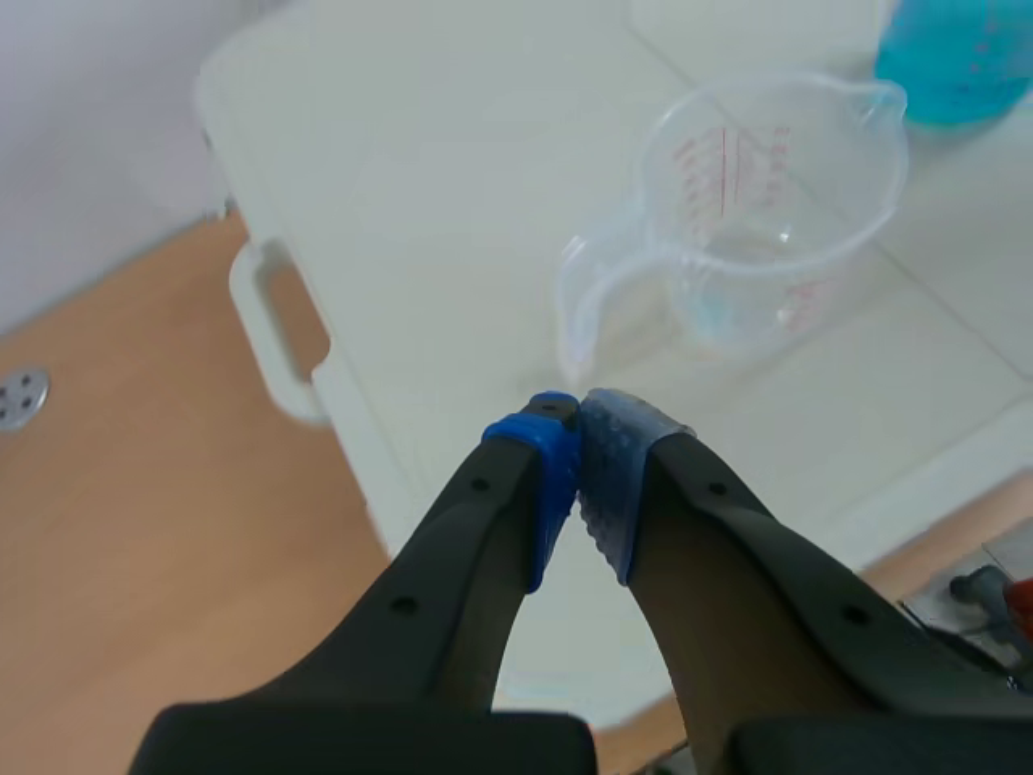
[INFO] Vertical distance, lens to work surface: 0.506 metres
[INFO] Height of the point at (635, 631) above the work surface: 0.231 metres
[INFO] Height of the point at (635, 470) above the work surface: 0.404 metres
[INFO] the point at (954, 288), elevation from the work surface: 0.233 metres
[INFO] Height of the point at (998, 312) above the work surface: 0.233 metres
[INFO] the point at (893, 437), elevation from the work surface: 0.232 metres
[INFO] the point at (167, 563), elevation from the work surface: 0.000 metres
